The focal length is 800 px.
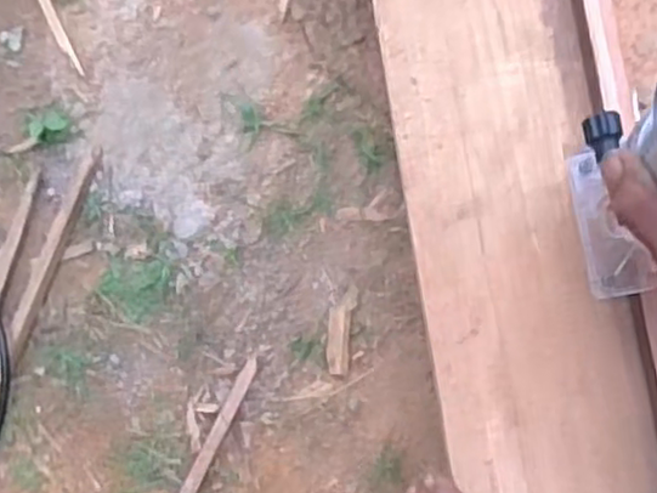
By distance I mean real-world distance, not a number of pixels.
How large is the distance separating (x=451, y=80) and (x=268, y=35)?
18.3 centimetres

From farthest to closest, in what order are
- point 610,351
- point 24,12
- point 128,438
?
point 24,12, point 128,438, point 610,351

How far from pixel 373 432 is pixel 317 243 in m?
0.151

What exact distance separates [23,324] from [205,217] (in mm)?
169

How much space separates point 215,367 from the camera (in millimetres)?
619

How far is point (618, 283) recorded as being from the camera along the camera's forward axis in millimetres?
474

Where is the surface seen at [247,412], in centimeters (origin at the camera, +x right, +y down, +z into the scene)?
(-6.2, 12.8, 60.7)

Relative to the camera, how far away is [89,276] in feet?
2.161

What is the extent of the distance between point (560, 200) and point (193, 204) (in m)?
0.285

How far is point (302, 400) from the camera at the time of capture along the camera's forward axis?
60.2 cm

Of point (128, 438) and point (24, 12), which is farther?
point (24, 12)

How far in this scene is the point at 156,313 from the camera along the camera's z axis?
63.7cm

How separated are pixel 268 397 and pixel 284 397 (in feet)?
0.040

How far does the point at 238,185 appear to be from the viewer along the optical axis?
64.3cm

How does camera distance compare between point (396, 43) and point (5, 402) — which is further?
point (5, 402)

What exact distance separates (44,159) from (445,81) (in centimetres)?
34.3

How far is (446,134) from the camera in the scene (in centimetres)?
53.8

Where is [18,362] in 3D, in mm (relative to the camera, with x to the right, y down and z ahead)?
(-243, 94, 646)

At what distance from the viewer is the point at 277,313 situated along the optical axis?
0.620 meters

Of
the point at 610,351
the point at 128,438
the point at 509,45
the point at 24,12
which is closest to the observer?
the point at 610,351

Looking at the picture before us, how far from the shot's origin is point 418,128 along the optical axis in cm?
54.2

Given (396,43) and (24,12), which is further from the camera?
(24,12)

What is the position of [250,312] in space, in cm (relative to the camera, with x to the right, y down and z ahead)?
(-5.9, 5.3, 62.4)
